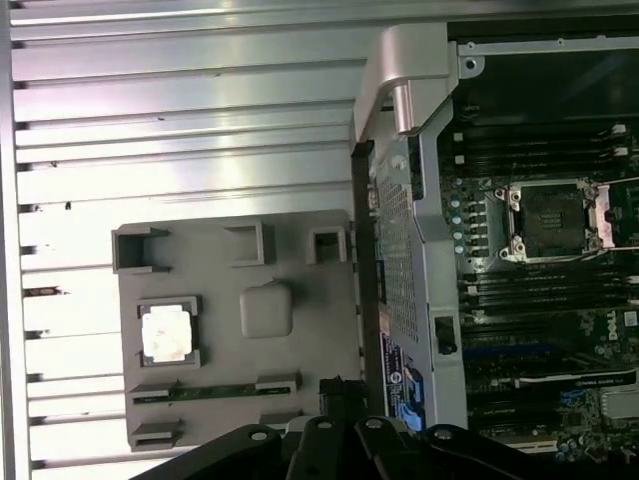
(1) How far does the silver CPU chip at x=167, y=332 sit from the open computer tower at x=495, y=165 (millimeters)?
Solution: 334
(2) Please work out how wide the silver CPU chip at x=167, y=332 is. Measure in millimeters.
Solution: 44
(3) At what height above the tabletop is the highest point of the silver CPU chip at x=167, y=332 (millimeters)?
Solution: 19
